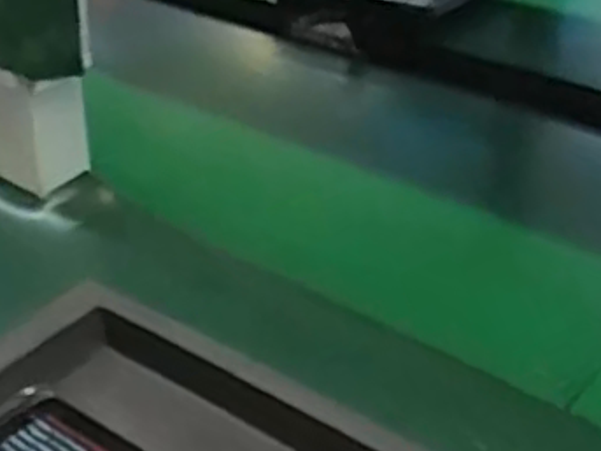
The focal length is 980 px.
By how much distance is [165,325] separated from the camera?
1.412 feet

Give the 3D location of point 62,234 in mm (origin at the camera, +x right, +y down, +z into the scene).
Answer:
(-138, 5, 564)

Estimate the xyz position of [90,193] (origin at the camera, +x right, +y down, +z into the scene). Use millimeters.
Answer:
(-122, -18, 566)

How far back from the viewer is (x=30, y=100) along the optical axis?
53.6 cm

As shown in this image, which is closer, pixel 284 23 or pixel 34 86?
pixel 34 86

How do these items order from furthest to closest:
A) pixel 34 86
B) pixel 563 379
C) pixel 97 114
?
pixel 97 114 → pixel 34 86 → pixel 563 379

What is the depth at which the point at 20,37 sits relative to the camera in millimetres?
511

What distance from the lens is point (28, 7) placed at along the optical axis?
507 mm

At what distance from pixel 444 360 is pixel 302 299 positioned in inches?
3.00

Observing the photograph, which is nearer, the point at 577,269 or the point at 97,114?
the point at 577,269

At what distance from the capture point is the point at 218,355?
0.420 metres

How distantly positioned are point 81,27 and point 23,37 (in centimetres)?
3.5

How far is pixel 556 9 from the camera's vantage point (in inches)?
37.79

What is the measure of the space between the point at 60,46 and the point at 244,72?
1.090 feet

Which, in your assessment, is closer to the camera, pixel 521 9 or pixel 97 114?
pixel 97 114

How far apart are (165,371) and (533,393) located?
0.544 feet

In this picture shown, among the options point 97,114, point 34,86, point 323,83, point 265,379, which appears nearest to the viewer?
point 265,379

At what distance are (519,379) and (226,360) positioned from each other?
13.9cm

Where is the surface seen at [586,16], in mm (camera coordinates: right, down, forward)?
(278, -204, 969)

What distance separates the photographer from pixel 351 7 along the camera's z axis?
87.4 cm

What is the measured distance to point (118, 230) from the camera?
546 mm

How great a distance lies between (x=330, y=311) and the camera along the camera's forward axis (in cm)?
49.2

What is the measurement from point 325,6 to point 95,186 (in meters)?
0.388
